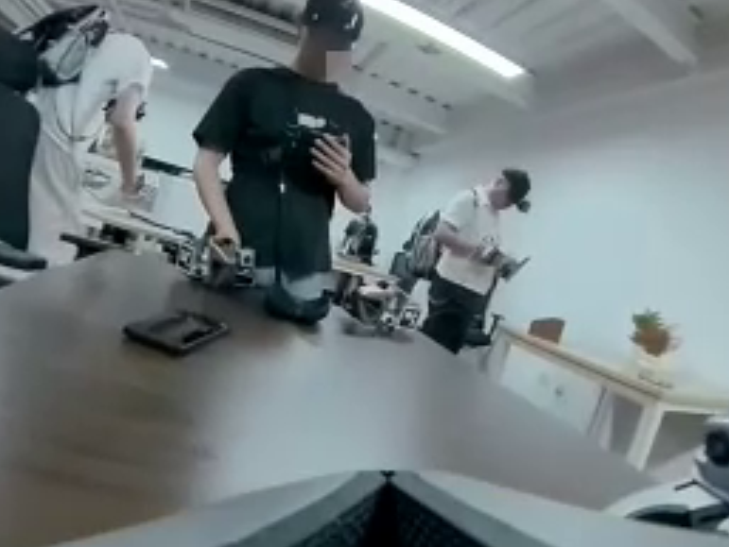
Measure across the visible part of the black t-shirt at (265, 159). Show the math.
True size ~ 39.7 cm
Opposite edges: (196, 127), (332, 191)
Size in pixels = sqrt((332 - 196)**2 + (191 - 127)**2) = 150 px
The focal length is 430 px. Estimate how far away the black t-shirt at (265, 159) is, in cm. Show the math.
Depth = focal length * true size / size in pixels = 430 * 39.7 / 150 = 113.8 cm
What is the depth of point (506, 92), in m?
3.63
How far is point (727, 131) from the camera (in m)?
2.01
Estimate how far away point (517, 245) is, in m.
3.53
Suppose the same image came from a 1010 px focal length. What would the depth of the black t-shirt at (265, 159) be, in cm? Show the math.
Depth = focal length * true size / size in pixels = 1010 * 39.7 / 150 = 267.3 cm
